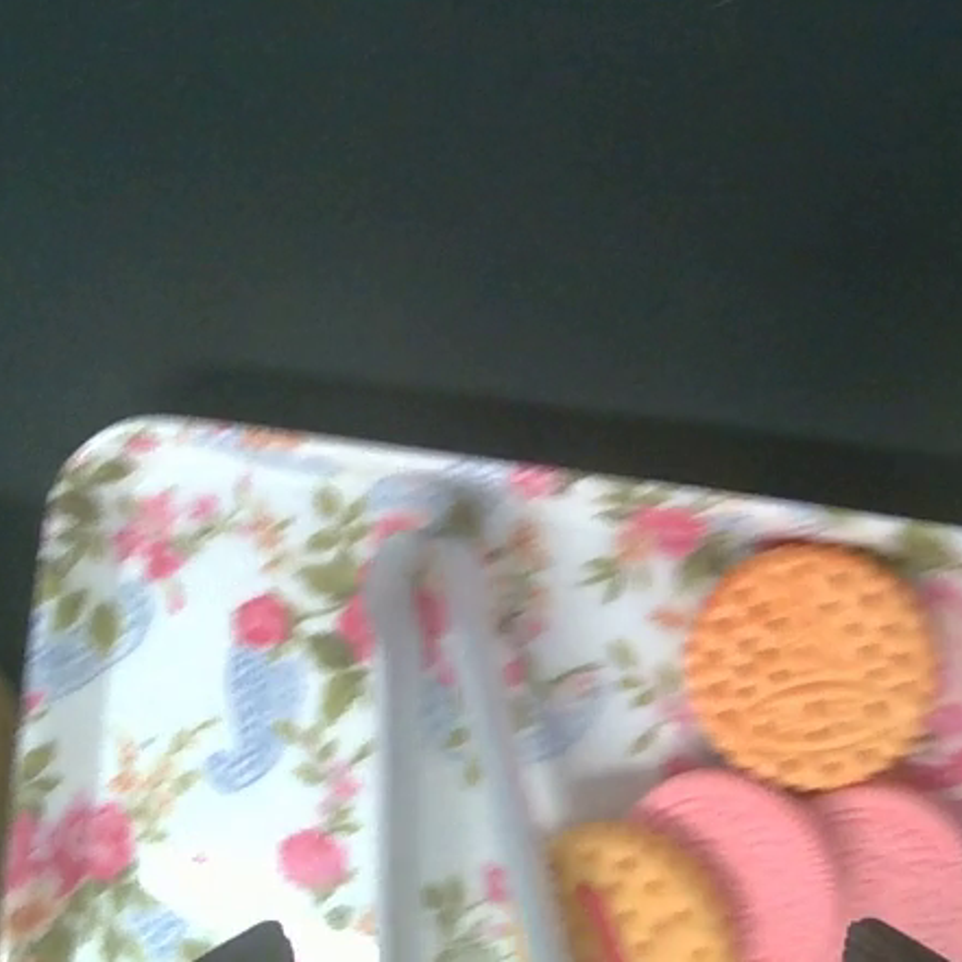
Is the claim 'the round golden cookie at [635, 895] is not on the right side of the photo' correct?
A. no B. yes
A
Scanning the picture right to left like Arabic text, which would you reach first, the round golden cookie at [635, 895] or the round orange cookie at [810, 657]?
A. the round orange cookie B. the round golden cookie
A
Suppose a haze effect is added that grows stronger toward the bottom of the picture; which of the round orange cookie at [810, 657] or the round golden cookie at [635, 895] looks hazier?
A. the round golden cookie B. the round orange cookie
A
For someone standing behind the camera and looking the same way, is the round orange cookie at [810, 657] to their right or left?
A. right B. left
A
